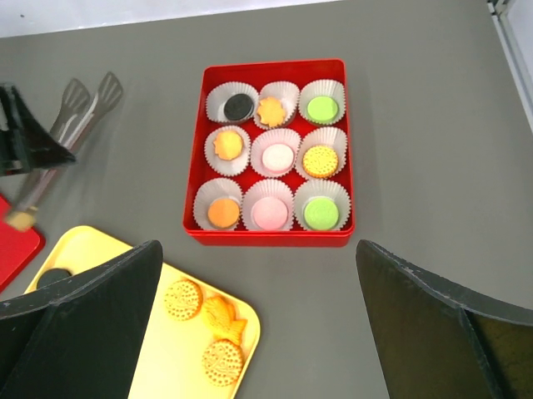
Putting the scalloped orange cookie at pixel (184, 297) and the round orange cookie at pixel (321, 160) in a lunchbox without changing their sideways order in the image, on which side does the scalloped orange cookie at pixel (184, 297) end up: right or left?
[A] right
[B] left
[B]
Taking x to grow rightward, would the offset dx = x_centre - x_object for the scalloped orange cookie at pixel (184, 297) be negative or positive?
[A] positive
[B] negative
[A]
